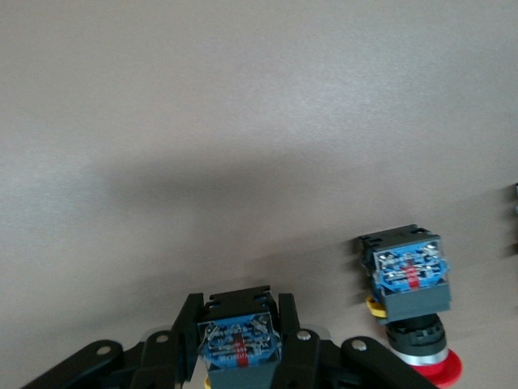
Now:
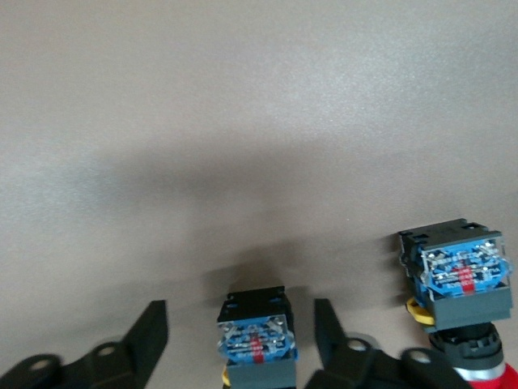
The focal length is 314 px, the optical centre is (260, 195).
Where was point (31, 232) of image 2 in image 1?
[28, 238]
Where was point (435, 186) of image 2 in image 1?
[390, 196]
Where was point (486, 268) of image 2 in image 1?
[428, 267]
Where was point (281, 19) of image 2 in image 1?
[253, 51]
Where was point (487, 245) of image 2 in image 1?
[429, 247]
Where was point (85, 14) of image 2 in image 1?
[80, 44]
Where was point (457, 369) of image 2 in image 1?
[405, 356]
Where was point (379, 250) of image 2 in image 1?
[342, 253]
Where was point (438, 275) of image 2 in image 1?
[388, 274]
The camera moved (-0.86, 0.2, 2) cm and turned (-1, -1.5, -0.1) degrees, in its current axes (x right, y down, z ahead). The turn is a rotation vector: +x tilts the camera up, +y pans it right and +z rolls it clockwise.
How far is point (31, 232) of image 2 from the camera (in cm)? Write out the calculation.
In image 1: (28, 238)
Lens distortion: small
Corrected for the turn = (28, 238) rotated by (1, 1.5, 0.1) degrees = (41, 231)
Shift in x = 41 - 31 = 10 px
Pixels from centre = 41 - 260 = -219 px
Depth = (focal length * move right - pixels from centre * move ahead) / shift = (314 * (-0.86) - (-219) * 2) / 10 = (-270.04 - (-438)) / 10 = 167.96 / 10 = 16.8 cm
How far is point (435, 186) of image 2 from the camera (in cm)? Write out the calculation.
In image 1: (390, 196)
Lens distortion: small
Corrected for the turn = (390, 196) rotated by (1, 1.5, 0.1) degrees = (400, 191)
Shift in x = 400 - 435 = -35 px
Pixels from centre = 400 - 260 = 140 px
Depth = (focal length * move right - pixels from centre * move ahead) / shift = (314 * (-0.86) - 140 * 2) / (-35) = (-270.04 - 280) / (-35) = -550.04 / (-35) = 15.7 cm
